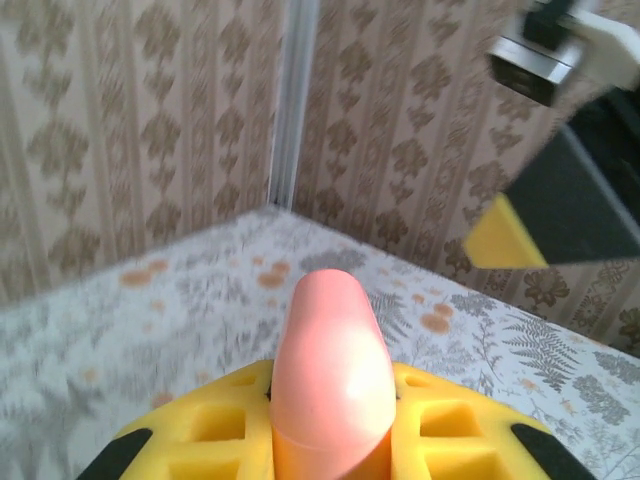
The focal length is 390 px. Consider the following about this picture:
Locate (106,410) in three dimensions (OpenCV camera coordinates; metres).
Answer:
(-0.194, 0.152, 0.344)

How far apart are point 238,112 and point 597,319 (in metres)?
0.679

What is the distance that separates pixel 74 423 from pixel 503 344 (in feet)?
1.609

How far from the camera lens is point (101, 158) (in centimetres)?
50.1

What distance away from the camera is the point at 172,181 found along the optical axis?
0.613 m

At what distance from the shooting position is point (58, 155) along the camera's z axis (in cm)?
45.5

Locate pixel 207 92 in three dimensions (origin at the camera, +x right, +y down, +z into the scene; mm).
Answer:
(-181, -232, 607)

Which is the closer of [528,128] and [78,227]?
[78,227]

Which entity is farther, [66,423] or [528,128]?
[528,128]

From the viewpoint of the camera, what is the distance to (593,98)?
150 mm

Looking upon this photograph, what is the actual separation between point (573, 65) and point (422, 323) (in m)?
0.401

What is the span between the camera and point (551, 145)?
0.152m

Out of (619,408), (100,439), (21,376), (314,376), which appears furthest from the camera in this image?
(619,408)

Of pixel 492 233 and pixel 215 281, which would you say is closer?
pixel 492 233

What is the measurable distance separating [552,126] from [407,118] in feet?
0.725

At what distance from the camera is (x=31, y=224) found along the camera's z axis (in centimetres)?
45.7

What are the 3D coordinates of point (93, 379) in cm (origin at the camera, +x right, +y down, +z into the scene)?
(-22.1, 13.3, 37.0)

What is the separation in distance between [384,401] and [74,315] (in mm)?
484

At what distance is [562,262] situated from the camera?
0.153m

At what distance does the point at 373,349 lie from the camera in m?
0.064

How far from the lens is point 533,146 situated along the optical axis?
57.9 cm

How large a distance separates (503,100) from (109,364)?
62.0 cm

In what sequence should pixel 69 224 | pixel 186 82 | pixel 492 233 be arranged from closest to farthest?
pixel 492 233 < pixel 69 224 < pixel 186 82
